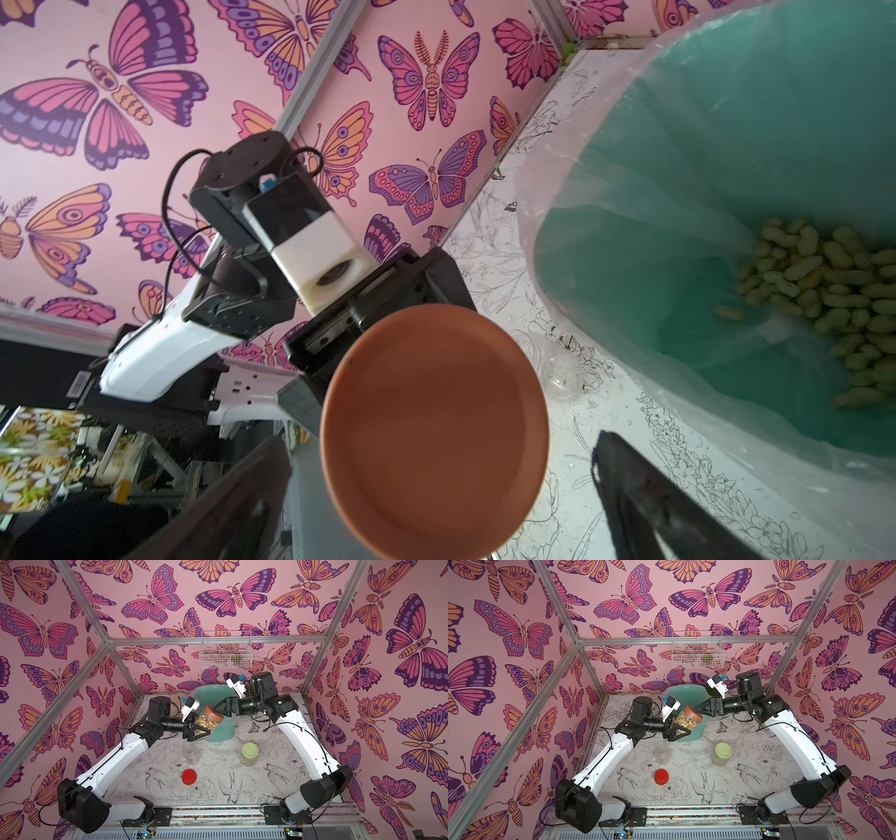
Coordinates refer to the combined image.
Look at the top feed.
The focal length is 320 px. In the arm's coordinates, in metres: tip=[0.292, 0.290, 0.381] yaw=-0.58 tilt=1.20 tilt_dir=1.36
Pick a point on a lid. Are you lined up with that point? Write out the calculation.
Lid: at (435, 431)
Where the gripper would land if it went straight down: (478, 459)
Error right in the image ≈ -0.010 m
Error up in the image ≈ 0.008 m
Image right, in the arm's axes = (cos(yaw), sin(yaw)) = (cos(-0.58), sin(-0.58)) = (0.836, -0.548)
Image up, in the arm's axes = (-sin(yaw), cos(yaw)) = (0.548, 0.836)
Move = error right × image right + error up × image up = -0.010 × (0.836, -0.548) + 0.008 × (0.548, 0.836) = (-0.004, 0.012) m
New position = tip + move = (0.292, 0.290) + (-0.004, 0.012) = (0.288, 0.302) m
Distance to move = √((-0.004)² + 0.012²) = 0.013 m
Lined up (within 0.02 m)? 0.013 < 0.02, so yes
